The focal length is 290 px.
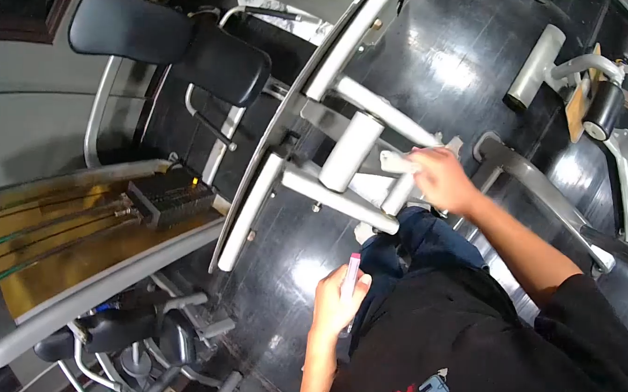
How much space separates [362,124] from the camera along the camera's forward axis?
488 millimetres

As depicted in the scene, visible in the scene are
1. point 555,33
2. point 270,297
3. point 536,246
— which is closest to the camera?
point 536,246

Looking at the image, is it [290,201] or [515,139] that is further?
[290,201]

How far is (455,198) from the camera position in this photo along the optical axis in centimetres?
40.2

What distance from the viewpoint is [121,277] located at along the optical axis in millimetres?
792

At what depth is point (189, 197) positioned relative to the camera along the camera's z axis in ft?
4.282

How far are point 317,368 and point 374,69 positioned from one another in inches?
46.18

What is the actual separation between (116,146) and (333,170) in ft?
5.271

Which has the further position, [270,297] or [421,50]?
[270,297]

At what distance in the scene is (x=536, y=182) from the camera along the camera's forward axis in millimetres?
934

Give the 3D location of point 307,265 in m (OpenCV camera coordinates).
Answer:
(-0.036, 0.359, 1.470)

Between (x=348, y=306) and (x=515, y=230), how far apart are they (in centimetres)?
27.9

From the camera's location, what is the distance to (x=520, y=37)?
3.026 feet

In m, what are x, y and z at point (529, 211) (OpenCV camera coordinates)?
(0.959, 0.064, 1.022)

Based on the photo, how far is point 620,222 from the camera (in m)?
0.859

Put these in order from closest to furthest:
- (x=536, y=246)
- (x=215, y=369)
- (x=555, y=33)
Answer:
(x=536, y=246) → (x=555, y=33) → (x=215, y=369)

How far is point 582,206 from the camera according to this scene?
1.016 meters

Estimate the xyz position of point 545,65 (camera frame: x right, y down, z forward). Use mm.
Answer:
(1008, -623, 876)

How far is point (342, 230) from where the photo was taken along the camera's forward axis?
4.525ft

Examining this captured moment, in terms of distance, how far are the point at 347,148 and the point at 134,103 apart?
5.201ft

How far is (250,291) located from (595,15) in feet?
8.473

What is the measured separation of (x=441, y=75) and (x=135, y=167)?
1587 millimetres

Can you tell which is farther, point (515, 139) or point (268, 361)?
point (268, 361)
